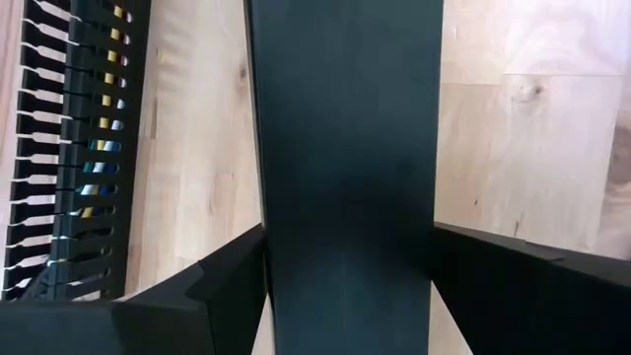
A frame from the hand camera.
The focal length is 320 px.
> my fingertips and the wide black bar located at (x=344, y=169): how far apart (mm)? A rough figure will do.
It measures 32mm.
